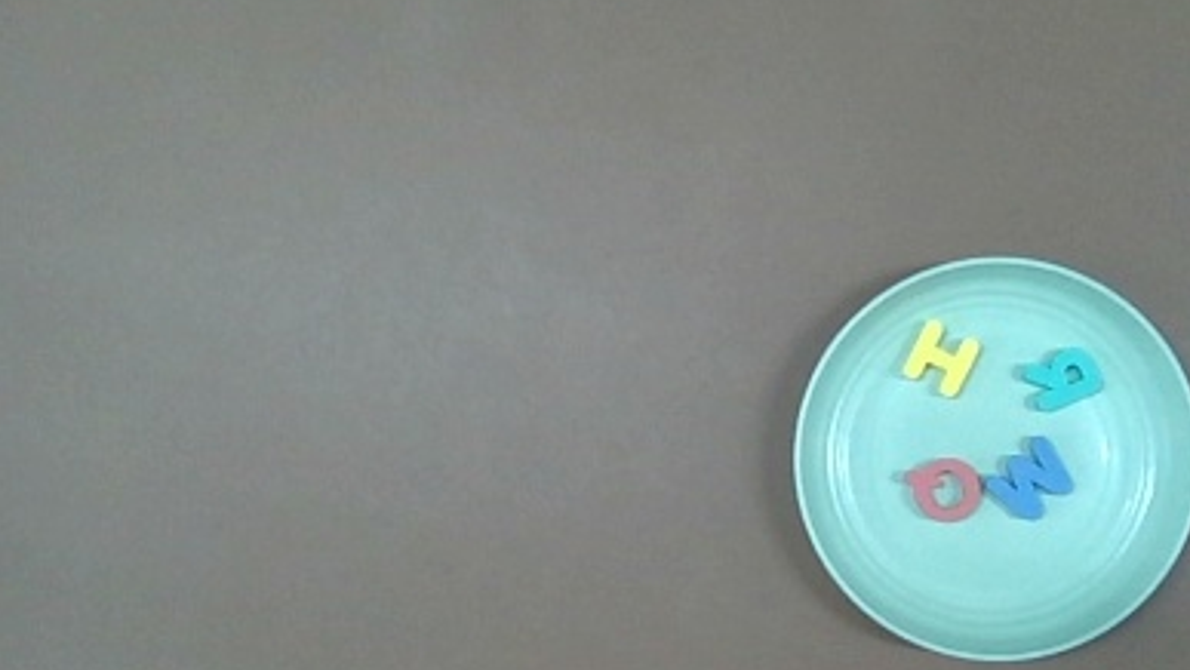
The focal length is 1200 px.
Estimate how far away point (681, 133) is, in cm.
62.1
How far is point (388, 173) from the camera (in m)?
0.629
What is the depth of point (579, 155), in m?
0.624
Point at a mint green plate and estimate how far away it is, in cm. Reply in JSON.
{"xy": [997, 588], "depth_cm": 60.7}
